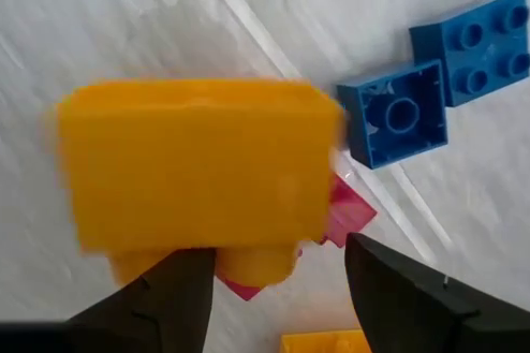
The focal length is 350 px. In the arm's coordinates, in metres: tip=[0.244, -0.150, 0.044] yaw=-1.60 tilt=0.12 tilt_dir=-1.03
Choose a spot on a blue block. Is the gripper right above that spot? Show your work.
Blue block: at (394, 103)
Spot straight below the gripper: (275, 251)
Offset right in the picture ~ 0.048 m
Offset up in the picture ~ 0.043 m
Picture right, in the arm's axes = (cos(yaw), sin(yaw)) = (cos(-1.60), sin(-1.60)) = (-0.029, -1.000)
Picture up, in the arm's axes = (-sin(yaw), cos(yaw)) = (1.000, -0.029)
Move = offset right * picture right + offset up * picture up = 0.048 * (-0.029, -1.000) + 0.043 * (1.000, -0.029) = (0.042, -0.049) m
Goal = tip + move = (0.244, -0.150) + (0.042, -0.049) = (0.286, -0.199) m
Distance to move = sqrt(0.042**2 + (-0.049)**2) = 0.065 m
Lined up (within 0.02 m)? 0.065 >= 0.02, so no
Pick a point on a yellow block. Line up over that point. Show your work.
Yellow block: at (195, 156)
Spot straight below the gripper: (275, 251)
Offset right in the picture ~ -0.023 m
Offset up in the picture ~ 0.033 m
Picture right, in the arm's axes = (cos(yaw), sin(yaw)) = (cos(-1.60), sin(-1.60)) = (-0.029, -1.000)
Picture up, in the arm's axes = (-sin(yaw), cos(yaw)) = (1.000, -0.029)
Move = offset right * picture right + offset up * picture up = -0.023 * (-0.029, -1.000) + 0.033 * (1.000, -0.029) = (0.034, 0.022) m
Goal = tip + move = (0.244, -0.150) + (0.034, 0.022) = (0.278, -0.128) m
Distance to move = sqrt(0.034**2 + 0.022**2) = 0.040 m
Lined up already (within 0.02 m)? 0.040 >= 0.02, so no
